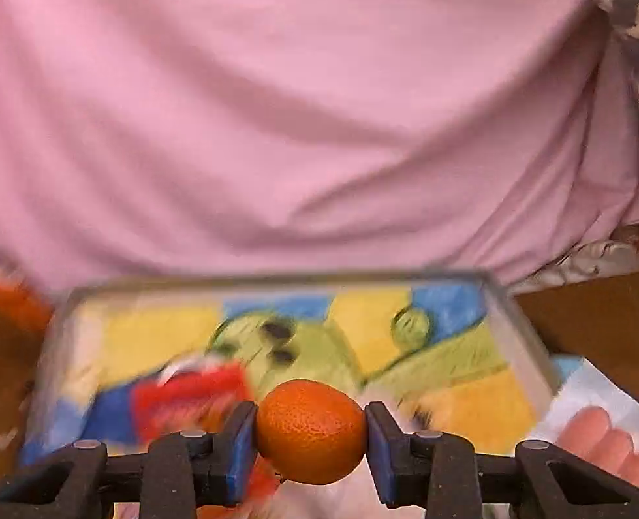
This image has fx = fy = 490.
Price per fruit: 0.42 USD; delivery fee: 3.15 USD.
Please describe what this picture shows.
A two-fingered gripper holds an orange citrus fruit above a tray with a colourful cartoon-like design, with a red packet below and a pink cloth behind.
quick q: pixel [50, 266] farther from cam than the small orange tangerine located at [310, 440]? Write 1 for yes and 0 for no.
1
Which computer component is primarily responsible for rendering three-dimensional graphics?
The graphics processing unit (GPU)
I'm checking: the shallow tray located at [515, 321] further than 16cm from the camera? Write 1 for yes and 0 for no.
1
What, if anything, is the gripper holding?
An orange citrus fruit
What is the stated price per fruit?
0.42 USD
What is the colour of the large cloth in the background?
Pink
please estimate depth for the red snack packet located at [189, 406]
30.4cm
